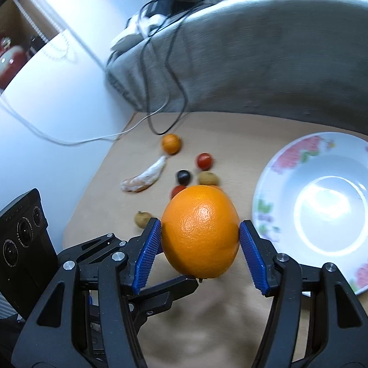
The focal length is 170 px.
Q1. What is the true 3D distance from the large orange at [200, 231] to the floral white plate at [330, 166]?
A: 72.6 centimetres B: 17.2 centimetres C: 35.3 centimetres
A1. B: 17.2 centimetres

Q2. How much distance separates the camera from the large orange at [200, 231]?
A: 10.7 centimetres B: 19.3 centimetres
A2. A: 10.7 centimetres

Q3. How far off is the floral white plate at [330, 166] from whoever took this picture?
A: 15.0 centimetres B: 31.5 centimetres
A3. A: 15.0 centimetres

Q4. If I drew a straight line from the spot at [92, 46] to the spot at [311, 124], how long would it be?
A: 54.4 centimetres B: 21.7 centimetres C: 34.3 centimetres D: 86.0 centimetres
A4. A: 54.4 centimetres

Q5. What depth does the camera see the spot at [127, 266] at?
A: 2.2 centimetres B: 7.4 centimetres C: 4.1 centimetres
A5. B: 7.4 centimetres

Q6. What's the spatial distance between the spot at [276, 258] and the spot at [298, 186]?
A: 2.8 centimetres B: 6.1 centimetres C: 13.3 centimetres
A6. C: 13.3 centimetres

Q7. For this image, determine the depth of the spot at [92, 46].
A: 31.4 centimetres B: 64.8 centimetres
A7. A: 31.4 centimetres

